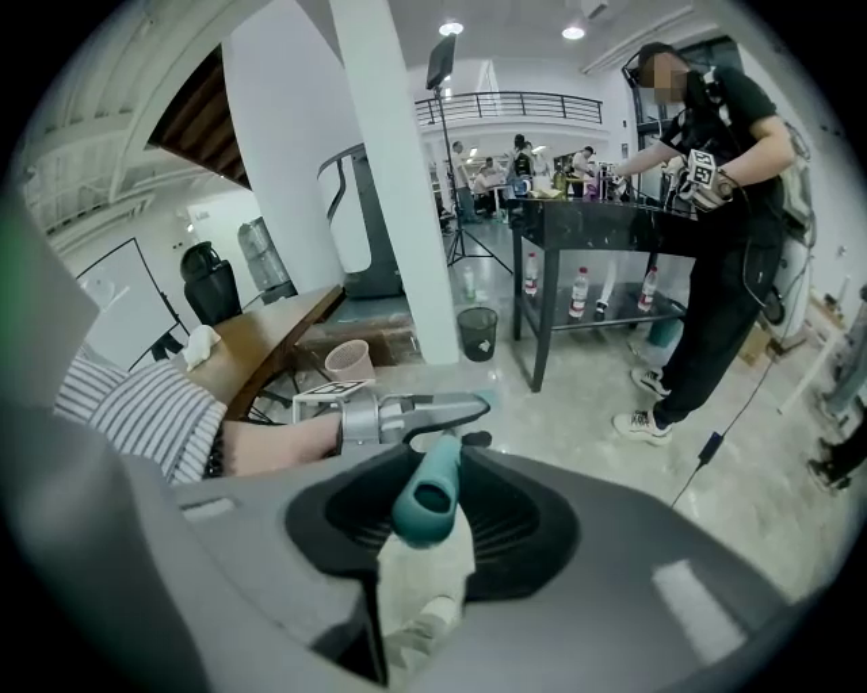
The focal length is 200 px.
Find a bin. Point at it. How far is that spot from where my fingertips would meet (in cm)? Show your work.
Where the fingertips would meet: pixel (422, 441), depth ≈ 10.7 cm
Bin: pixel (474, 330), depth ≈ 112.7 cm
Forward = object depth - fingertip depth = 112.7 - 10.7 = 102.0 cm
Right of the fingertips ≈ 23.1 cm
Down from the fingertips ≈ -13.5 cm
Straight-line distance = √(forward² + right² + down²) = √(102.0² + 23.1² + (-13.5)²) = 105.5 cm
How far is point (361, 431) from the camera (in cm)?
14.5
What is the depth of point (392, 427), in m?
0.170
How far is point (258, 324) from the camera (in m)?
0.487
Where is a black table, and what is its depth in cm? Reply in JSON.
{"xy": [596, 224], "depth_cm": 47.2}
